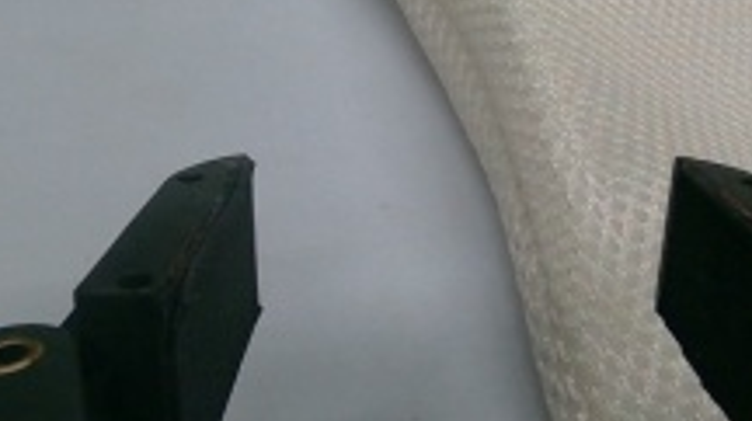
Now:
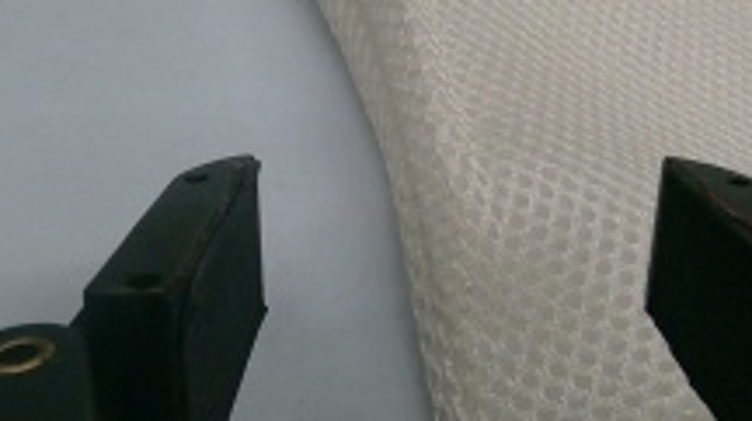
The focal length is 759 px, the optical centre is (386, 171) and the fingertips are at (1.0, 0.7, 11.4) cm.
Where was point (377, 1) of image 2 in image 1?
[481, 27]
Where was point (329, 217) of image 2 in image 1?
[433, 237]
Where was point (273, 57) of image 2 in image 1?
[371, 87]
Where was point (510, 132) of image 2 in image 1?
[623, 151]
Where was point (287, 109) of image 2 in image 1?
[386, 136]
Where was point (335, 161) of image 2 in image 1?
[437, 185]
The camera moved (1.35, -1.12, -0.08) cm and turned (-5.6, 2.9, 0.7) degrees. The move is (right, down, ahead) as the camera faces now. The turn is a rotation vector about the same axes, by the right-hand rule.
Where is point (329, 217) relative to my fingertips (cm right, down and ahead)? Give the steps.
In image 1: (433, 237)
Lens distortion: small
Without the rotation = (433, 237) rotated by (5.6, -2.9, -0.7) degrees = (395, 162)
Disparity in x = 395 - 329 = 66 px
Pixels from centre = 395 - 386 = 9 px
Depth = (focal length * move right - pixels from centre * move ahead) / disparity = (759 * 1.35 - 9 * (-0.08)) / 66 = (1024.65 - (-0.72)) / 66 = 1025.37 / 66 = 15.5 cm
Right of the camera = (x - centre x) * depth / focal length = (329 - 386) * 15.5 / 759 = -1.2 cm
Down from the camera = (y - centre y) * depth / focal length = (217 - 171) * 15.5 / 759 = 0.9 cm
Offset = (right, down, depth) - fingertips = (-1.2, 0.9, 15.5) - (1.0, 0.7, 11.4) = (-2.2, 0.2, 4.1) cm
Between the fingers? no
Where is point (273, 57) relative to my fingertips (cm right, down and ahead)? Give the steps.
In image 1: (371, 87)
Lens distortion: small
Without the rotation = (371, 87) rotated by (5.6, -2.9, -0.7) degrees = (330, 11)
Disparity in x = 330 - 273 = 57 px
Pixels from centre = 330 - 386 = -56 px
Depth = (focal length * move right - pixels from centre * move ahead) / disparity = (759 * 1.35 - (-56) * (-0.08)) / 57 = (1024.65 - 4.48) / 57 = 1020.17 / 57 = 17.9 cm
Right of the camera = (x - centre x) * depth / focal length = (273 - 386) * 17.9 / 759 = -2.7 cm
Down from the camera = (y - centre y) * depth / focal length = (57 - 171) * 17.9 / 759 = -2.7 cm
Offset = (right, down, depth) - fingertips = (-2.7, -2.7, 17.9) - (1.0, 0.7, 11.4) = (-3.7, -3.4, 6.5) cm
Between the fingers? no
